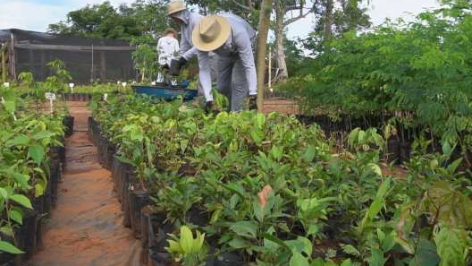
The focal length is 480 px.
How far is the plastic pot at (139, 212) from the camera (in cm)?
272.3
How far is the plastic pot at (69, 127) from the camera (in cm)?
685.9
